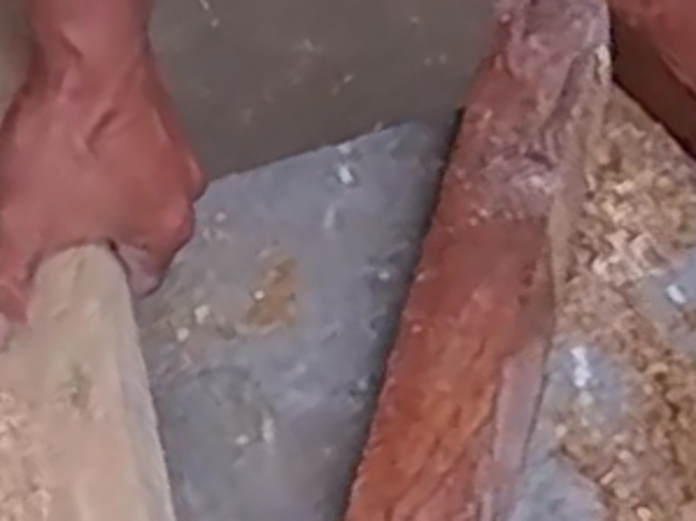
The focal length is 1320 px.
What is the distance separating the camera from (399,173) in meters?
0.71

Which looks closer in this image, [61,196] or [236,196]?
[61,196]

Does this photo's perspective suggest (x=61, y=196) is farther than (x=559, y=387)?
No

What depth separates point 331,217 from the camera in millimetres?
680

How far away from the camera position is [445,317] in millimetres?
568

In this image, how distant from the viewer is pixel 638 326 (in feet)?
2.08

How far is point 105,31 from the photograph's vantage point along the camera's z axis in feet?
1.50

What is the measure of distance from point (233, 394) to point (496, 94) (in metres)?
0.20

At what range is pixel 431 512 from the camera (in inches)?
19.96

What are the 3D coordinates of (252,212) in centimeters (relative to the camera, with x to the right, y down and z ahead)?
(-4.9, -2.5, 67.9)

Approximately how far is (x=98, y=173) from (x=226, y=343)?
0.564 ft

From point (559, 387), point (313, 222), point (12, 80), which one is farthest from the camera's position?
point (313, 222)

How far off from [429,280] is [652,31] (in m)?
0.21

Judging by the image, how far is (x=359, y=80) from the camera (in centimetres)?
144.9

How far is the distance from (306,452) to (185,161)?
0.15m

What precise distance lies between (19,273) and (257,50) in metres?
1.07

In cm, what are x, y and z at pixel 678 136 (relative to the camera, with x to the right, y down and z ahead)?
(17.4, -6.6, 71.0)

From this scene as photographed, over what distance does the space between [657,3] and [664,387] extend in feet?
0.71

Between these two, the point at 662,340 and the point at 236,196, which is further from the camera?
the point at 236,196

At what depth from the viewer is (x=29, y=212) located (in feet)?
1.53

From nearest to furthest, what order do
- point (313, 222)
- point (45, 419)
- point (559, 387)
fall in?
point (45, 419) < point (559, 387) < point (313, 222)

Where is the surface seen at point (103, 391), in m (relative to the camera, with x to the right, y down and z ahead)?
(-0.087, 0.046, 0.463)

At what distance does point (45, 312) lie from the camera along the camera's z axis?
468 mm
